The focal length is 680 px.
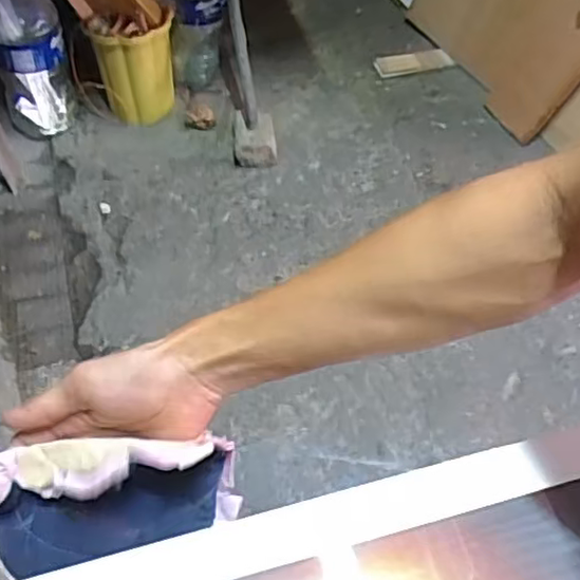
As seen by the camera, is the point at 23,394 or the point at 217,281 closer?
the point at 23,394

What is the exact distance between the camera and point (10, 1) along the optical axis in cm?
161.0

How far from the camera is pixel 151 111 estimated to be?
1824 mm

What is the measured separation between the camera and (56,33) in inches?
65.07

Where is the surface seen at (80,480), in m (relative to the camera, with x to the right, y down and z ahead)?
(-0.117, 0.106, 0.375)

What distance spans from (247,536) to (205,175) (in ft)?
4.623

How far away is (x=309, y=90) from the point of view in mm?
1984

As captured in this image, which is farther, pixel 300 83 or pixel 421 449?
pixel 300 83

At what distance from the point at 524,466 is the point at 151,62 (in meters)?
1.511

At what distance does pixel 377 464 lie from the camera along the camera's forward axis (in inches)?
47.04

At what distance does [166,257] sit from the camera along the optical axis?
58.67 inches

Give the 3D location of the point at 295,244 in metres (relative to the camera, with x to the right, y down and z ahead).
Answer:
(0.011, -0.100, 1.523)

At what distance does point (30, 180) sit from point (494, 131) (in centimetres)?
117.7

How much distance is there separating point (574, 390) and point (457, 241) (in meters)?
1.075

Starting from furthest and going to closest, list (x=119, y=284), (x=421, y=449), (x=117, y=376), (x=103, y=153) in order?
(x=103, y=153) → (x=119, y=284) → (x=421, y=449) → (x=117, y=376)

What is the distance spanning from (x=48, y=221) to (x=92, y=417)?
51.02 inches

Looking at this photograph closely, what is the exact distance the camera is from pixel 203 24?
1.799 metres

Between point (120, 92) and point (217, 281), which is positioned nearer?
point (217, 281)

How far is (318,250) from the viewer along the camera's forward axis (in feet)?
5.017

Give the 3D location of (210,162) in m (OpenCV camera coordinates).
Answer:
(-0.203, -0.326, 1.759)

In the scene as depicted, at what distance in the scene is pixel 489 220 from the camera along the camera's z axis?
34.4 centimetres

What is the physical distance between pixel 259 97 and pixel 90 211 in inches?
23.33

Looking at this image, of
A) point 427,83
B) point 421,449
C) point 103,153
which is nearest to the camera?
point 421,449
